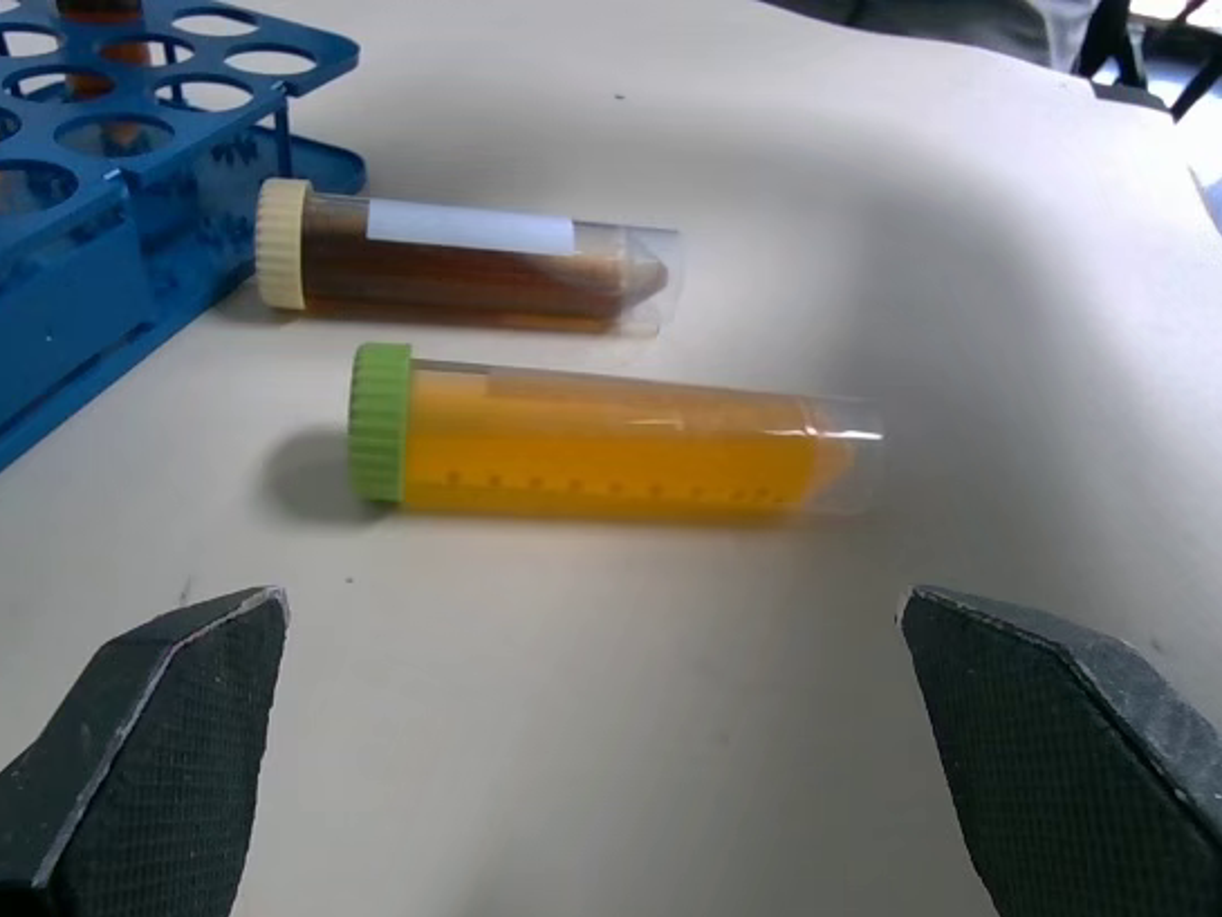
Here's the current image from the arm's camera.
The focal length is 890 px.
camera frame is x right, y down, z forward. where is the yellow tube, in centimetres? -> (-1.4, -2.2, 18.7)
